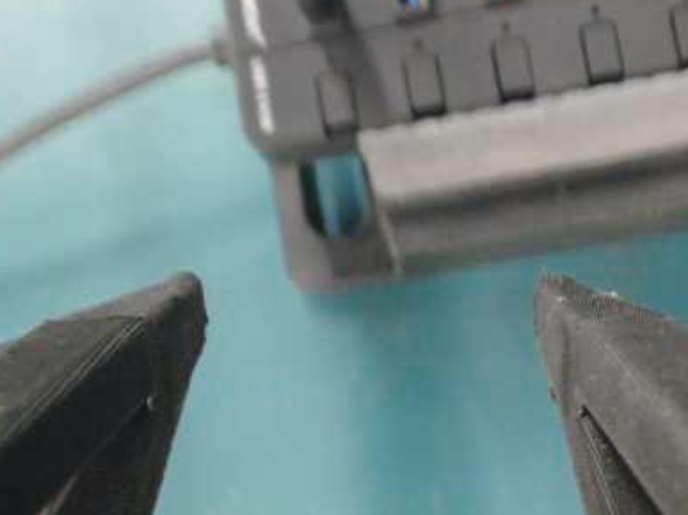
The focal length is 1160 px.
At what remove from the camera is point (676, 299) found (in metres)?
0.304

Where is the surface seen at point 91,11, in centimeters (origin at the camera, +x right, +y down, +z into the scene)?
(-7.2, -7.1, 33.8)

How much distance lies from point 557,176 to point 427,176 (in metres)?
0.030

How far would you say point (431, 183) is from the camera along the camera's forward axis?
0.264 metres

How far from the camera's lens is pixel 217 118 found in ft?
1.082

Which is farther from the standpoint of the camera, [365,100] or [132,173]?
[132,173]

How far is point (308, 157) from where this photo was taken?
277mm

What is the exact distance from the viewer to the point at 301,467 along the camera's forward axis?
31.3cm

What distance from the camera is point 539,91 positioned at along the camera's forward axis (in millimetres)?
261

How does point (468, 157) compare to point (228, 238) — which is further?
point (228, 238)

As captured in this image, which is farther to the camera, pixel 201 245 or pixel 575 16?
pixel 201 245

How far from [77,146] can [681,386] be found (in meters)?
0.260

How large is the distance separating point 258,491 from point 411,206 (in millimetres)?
96

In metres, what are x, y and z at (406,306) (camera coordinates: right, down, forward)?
(0.017, 0.013, 0.315)

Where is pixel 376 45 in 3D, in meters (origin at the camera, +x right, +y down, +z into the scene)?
(0.007, -0.049, 0.266)

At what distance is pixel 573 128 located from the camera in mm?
260

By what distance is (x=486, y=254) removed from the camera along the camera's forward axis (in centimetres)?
28.9

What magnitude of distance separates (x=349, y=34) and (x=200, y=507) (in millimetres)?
135

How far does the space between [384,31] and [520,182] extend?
0.152 feet

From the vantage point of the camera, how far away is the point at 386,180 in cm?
26.4

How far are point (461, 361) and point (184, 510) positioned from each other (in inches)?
3.37
